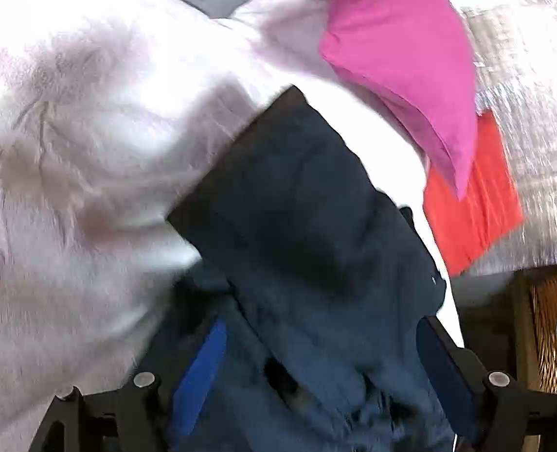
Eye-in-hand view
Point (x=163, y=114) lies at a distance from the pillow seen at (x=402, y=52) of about 8.3 in.
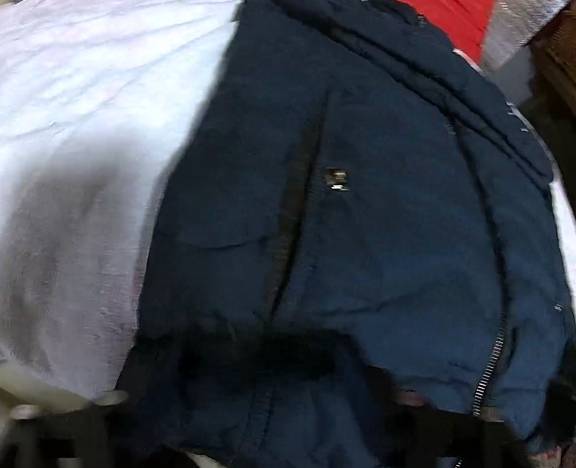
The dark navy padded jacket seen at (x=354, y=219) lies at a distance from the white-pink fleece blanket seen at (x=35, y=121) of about 7.7 in.
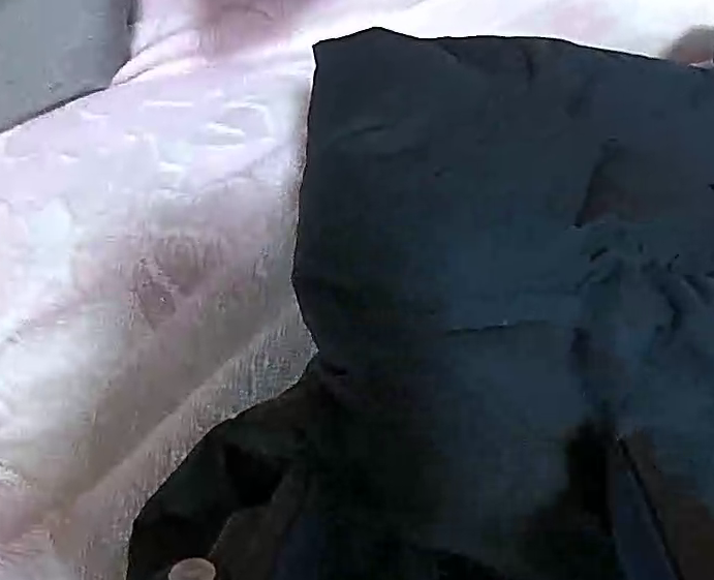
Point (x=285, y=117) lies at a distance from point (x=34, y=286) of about 5.4 in.
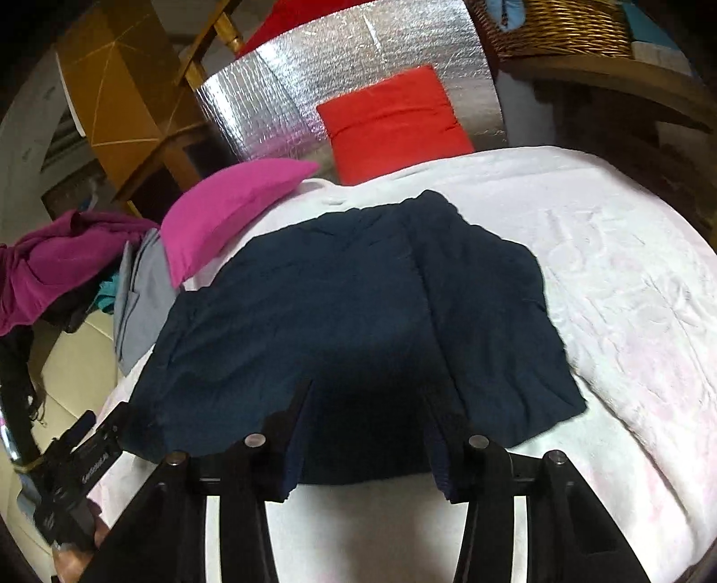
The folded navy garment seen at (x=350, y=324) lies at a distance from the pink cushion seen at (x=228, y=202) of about 17.6 in.
